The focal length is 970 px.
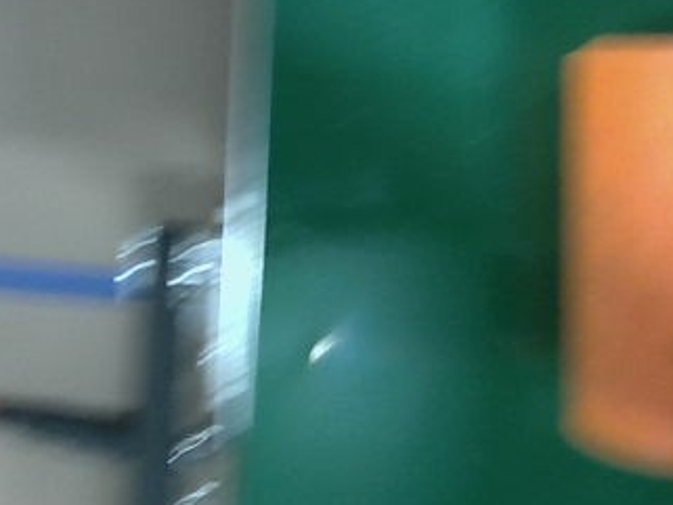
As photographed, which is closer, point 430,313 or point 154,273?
point 430,313

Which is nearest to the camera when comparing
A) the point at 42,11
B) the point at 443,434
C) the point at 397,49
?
the point at 397,49

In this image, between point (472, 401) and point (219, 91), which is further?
point (219, 91)

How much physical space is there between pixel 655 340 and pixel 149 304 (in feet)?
0.495

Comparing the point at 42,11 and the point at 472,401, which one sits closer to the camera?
the point at 472,401

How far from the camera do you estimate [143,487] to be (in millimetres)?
300

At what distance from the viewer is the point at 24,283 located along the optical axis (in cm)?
29.3

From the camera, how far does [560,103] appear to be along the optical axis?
0.697 feet

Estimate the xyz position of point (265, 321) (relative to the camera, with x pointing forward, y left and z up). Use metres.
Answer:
(0.224, 0.016, -0.016)

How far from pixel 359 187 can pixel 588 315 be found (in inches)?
2.36

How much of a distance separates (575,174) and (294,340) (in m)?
0.074

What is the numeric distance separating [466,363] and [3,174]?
14.9 cm

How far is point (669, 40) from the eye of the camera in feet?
0.687

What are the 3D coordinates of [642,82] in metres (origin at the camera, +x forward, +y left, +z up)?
(0.202, -0.065, 0.036)

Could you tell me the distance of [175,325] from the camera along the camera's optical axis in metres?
0.295

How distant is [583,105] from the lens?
21.0 cm

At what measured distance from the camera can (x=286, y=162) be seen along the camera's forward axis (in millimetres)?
215

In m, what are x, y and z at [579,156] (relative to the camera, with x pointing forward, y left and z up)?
(0.214, -0.054, 0.021)

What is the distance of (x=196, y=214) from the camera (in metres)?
0.290

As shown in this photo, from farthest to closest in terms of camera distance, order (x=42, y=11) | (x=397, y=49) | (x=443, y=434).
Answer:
(x=42, y=11) > (x=443, y=434) > (x=397, y=49)

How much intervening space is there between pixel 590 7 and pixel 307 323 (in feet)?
0.310

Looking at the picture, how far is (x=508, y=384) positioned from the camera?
0.747 ft
